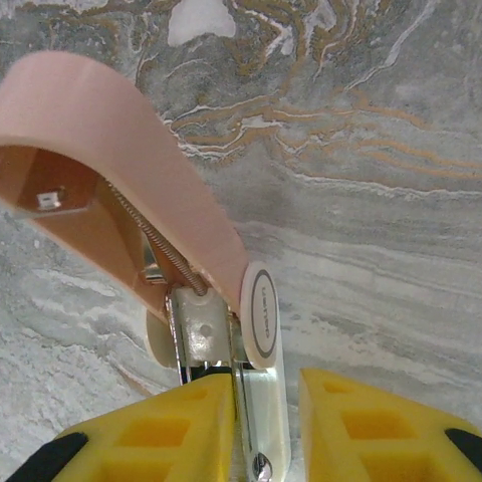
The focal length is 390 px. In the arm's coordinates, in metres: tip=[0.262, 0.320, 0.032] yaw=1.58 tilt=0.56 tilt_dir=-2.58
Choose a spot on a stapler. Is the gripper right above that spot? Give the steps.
Stapler: at (69, 148)
Where the gripper would land: (269, 385)
Gap right in the image ≈ -0.006 m
Gap up in the image ≈ 0.045 m
Image right, in the arm's axes = (cos(yaw), sin(yaw)) = (cos(1.58), sin(1.58)) = (-0.009, 1.000)
Image up, in the arm's axes = (-sin(yaw), cos(yaw)) = (-1.000, -0.009)
Move = gap right × image right + gap up × image up = -0.006 × (-0.009, 1.000) + 0.045 × (-1.000, -0.009) = (-0.045, -0.006) m
New position = tip + move = (0.262, 0.320) + (-0.045, -0.006) = (0.217, 0.314) m
Length of the move = √((-0.045)² + (-0.006)²) = 0.045 m
Lined up (within 0.02 m)? 0.045 ≥ 0.02, so no
